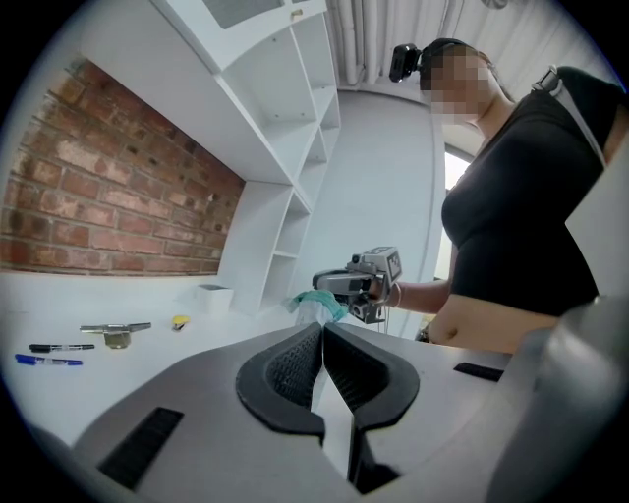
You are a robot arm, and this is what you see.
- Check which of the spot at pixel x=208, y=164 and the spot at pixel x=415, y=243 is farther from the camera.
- It would be the spot at pixel x=415, y=243.
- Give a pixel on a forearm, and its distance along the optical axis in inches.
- x=428, y=294, 11.3 in
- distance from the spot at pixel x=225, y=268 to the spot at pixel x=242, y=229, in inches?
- My estimate is 6.8 in.
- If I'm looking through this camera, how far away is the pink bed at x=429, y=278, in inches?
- I can't see the pink bed here.
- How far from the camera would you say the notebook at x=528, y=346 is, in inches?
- I'd need a view that shows the notebook, and this one doesn't.
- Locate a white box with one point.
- x=213, y=298
